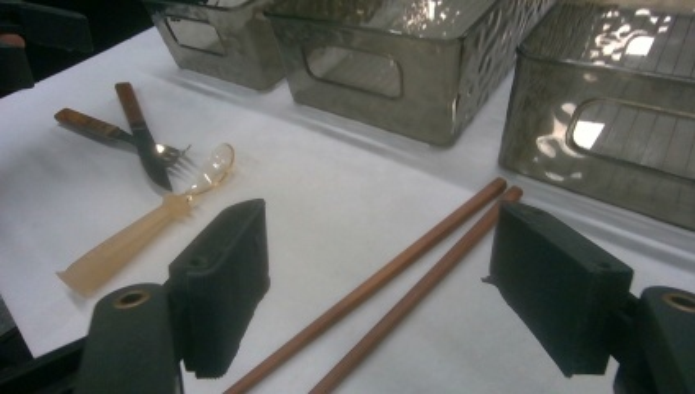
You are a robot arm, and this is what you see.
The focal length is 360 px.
(1) Depth comparison between the spot at (694,178) and the spot at (76,274): which is farther?
Solution: The spot at (76,274).
(2) Can you measure the spot at (394,334) to the spot at (694,178)? Use meters. A rough figure will do.
Solution: Around 0.15 m.
(3) Could you estimate how far the spot at (307,347) is from the camera? Use meters. A rough figure will do.
Solution: Around 0.17 m.
(4) Say which is nearer to the lens: the spot at (205,97) or the spot at (394,334).
Solution: The spot at (394,334).
(5) Need the closer of the spot at (45,32) and the spot at (484,268) to the camera.
Solution: The spot at (484,268).
(6) Estimate how far the spot at (205,97) lies from the spot at (76,274) in the physical scene. Use meters. A rough figure will do.
Solution: Around 0.20 m.
